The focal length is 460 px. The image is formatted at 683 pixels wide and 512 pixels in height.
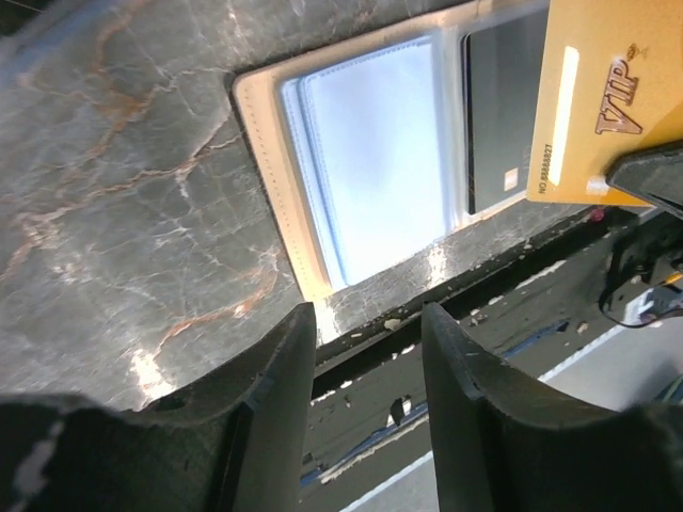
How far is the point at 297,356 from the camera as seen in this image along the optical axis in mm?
106

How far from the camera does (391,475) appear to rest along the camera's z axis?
12.70 inches

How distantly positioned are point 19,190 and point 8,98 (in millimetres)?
27

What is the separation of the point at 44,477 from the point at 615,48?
17.2 centimetres

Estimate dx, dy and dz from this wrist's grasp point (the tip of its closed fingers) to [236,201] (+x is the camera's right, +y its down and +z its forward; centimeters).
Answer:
(-4.8, -4.0, 2.9)

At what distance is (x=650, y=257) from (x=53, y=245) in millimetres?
382

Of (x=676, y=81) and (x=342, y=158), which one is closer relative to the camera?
(x=676, y=81)

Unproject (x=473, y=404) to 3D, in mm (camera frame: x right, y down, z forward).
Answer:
(21, 24, 73)

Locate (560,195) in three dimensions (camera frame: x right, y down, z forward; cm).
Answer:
(8.9, -2.5, 18.2)

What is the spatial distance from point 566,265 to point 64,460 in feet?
1.057

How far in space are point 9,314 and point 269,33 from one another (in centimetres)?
12.7

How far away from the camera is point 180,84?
0.494 ft

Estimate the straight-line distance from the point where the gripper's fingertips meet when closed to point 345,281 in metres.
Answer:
0.066

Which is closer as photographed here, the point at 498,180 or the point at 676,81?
the point at 676,81

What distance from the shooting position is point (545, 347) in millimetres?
341

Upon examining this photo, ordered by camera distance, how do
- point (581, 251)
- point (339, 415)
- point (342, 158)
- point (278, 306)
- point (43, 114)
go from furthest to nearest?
point (581, 251), point (339, 415), point (278, 306), point (342, 158), point (43, 114)

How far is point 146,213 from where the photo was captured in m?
0.165

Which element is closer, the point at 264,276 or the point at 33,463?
the point at 33,463

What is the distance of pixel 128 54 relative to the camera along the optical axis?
14.0cm

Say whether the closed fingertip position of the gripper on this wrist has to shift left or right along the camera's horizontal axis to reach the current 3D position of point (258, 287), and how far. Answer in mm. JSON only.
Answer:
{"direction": "left", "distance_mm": 44}

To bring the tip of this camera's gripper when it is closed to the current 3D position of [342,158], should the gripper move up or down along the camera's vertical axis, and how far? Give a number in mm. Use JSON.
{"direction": "up", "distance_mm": 58}

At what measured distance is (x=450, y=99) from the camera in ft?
0.623

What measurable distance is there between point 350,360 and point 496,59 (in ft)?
0.547

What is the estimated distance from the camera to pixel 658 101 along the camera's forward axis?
0.147 metres

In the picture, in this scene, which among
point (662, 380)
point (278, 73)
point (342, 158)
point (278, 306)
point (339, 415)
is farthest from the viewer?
point (662, 380)

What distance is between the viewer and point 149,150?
0.511 ft

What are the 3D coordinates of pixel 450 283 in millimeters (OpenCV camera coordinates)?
(63, 16, 263)
